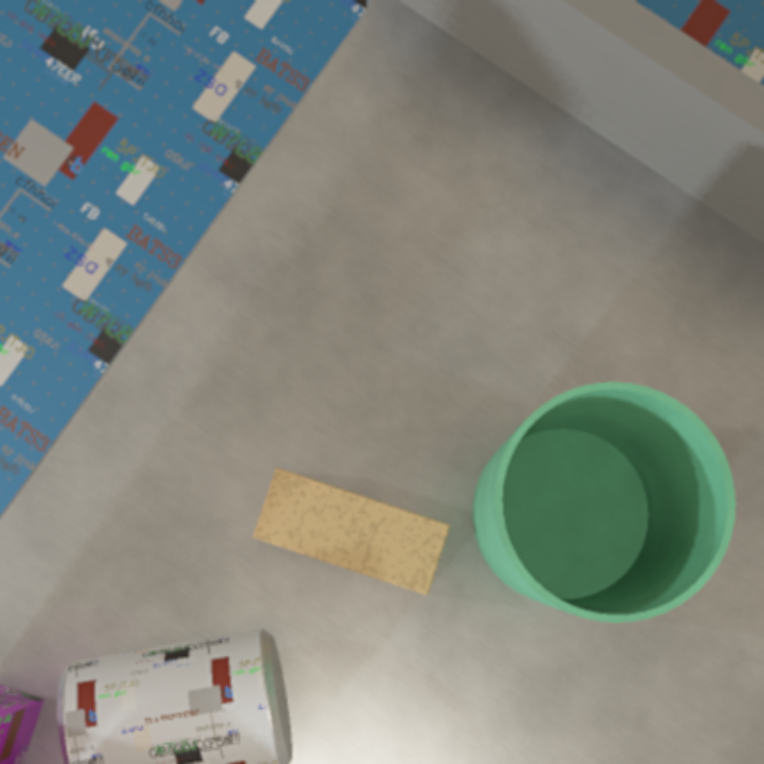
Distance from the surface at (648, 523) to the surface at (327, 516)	18 cm
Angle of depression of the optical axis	82°
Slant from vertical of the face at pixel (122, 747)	79°
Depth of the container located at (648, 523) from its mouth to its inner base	16 cm
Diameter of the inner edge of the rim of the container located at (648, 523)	10 cm
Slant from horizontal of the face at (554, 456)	0°
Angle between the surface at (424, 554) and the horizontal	0°
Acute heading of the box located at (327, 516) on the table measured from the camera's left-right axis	18°
